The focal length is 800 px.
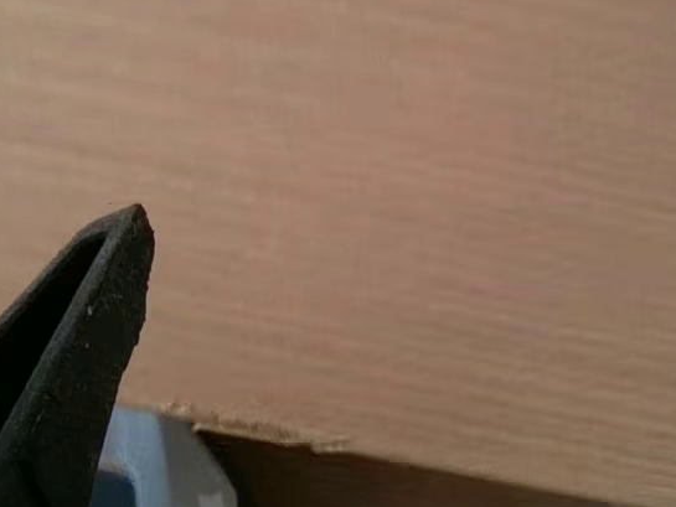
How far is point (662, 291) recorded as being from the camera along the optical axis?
9.38 inches

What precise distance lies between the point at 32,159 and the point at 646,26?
200 millimetres

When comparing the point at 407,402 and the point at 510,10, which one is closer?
the point at 407,402

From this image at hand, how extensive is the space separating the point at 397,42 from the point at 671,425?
145 millimetres

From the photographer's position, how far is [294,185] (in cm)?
24.7

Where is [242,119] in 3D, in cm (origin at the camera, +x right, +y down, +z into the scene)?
(-2.9, -4.1, 25.3)

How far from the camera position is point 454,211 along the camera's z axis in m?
0.245

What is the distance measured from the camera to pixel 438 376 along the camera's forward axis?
232mm

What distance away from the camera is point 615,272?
0.240 m

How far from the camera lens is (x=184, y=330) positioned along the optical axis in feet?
0.776

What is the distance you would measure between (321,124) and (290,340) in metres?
0.068

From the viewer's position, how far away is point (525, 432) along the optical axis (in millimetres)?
228

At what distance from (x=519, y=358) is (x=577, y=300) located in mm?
25

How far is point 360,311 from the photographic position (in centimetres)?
23.7

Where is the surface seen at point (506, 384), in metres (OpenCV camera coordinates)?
(0.049, 0.038, 0.232)

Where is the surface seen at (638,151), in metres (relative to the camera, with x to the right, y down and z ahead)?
(0.095, -0.032, 0.249)

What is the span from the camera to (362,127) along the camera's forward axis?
25.2 cm

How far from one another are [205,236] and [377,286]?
0.175ft

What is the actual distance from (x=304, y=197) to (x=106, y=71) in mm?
75
